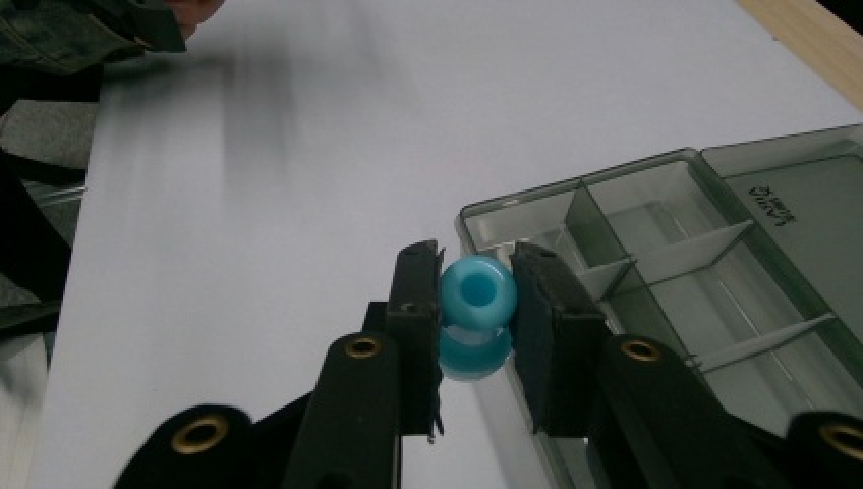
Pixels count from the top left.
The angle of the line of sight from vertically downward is 32°.
